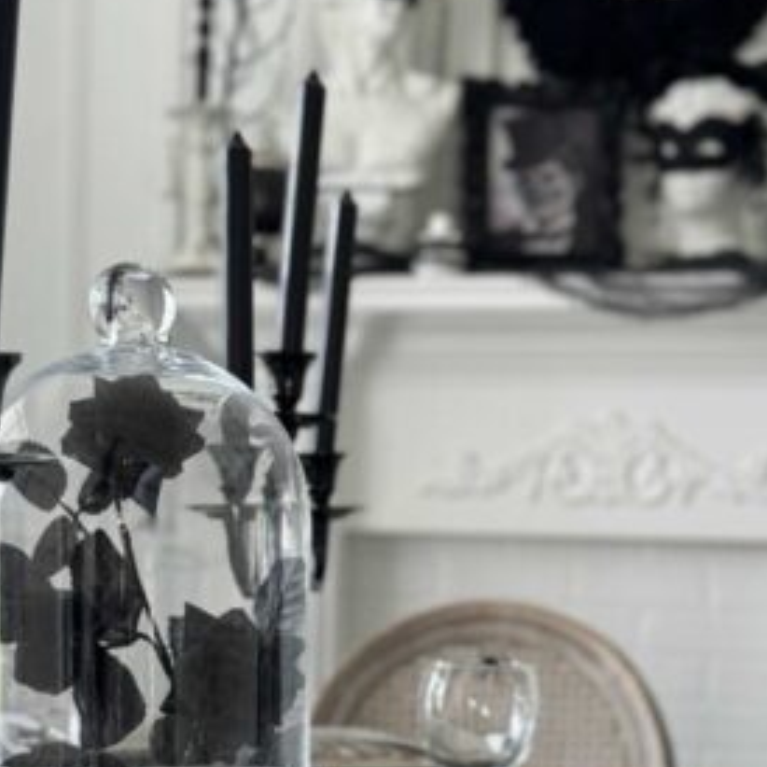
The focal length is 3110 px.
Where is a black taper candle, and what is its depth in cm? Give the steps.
Pixel: (300, 216)
Edges: (289, 351), (314, 74)
Span in the image = sqrt((314 - 289)^2 + (351 - 74)^2) = 278 px
Actual span: about 18.8 cm
Depth = focal length * actual span / span in the image = 3110 * 18.8 / 278 = 210.3 cm
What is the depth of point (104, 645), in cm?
190.1
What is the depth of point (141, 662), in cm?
190.3
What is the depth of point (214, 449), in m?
1.97
